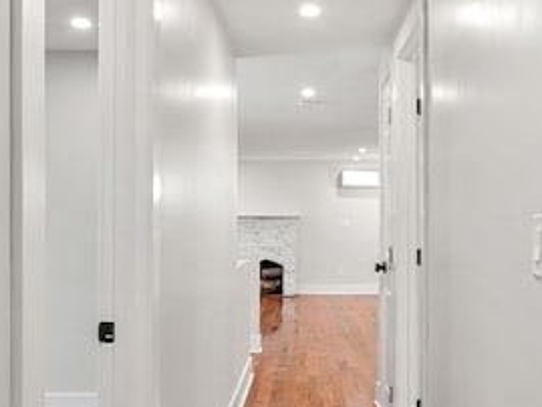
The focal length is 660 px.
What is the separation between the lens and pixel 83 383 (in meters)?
4.19

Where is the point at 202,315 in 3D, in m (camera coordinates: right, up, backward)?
(-0.29, -0.49, -2.92)

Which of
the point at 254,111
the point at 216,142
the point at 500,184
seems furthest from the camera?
the point at 254,111

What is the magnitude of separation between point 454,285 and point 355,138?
21.1 feet

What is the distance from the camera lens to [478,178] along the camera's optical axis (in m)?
1.89

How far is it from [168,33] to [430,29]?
1.10 metres

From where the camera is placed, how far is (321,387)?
190 inches

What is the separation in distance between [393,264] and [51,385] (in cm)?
225

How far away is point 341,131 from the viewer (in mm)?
7950

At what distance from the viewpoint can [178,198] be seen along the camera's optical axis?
7.80 ft

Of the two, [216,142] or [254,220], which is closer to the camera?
[216,142]

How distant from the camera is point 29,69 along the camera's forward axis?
3.59 ft

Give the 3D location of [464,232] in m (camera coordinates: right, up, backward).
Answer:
(0.62, -0.09, -2.06)

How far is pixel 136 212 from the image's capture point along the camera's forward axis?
1888mm

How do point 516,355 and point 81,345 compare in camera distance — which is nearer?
point 516,355

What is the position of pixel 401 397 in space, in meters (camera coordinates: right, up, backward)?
(0.71, -1.04, -3.45)

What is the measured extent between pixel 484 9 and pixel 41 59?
1.26 meters

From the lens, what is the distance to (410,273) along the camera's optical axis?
10.8 ft

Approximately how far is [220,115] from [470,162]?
5.79ft

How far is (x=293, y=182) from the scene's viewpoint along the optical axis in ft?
38.9

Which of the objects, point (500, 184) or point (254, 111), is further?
point (254, 111)

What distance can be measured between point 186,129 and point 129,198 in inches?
27.5

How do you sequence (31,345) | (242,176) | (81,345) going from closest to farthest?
(31,345), (81,345), (242,176)
